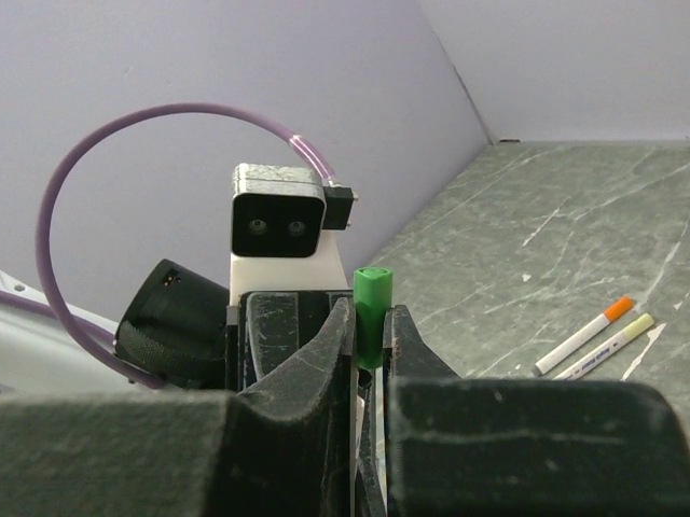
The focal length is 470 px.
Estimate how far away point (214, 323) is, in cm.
27.1
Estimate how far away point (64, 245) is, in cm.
62.3
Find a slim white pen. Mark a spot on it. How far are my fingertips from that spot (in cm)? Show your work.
Where the fingertips would meet: pixel (378, 315), depth: about 14.9 cm
Slim white pen: pixel (589, 331), depth: about 47.3 cm
Forward = object depth - fingertip depth = 47.3 - 14.9 = 32.4 cm
Right of the fingertips: about 20.1 cm
Down from the fingertips: about 5.7 cm
Straight-line distance = sqrt(forward^2 + right^2 + down^2) = sqrt(32.4^2 + 20.1^2 + 5.7^2) = 38.6 cm
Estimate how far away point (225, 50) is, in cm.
67.9
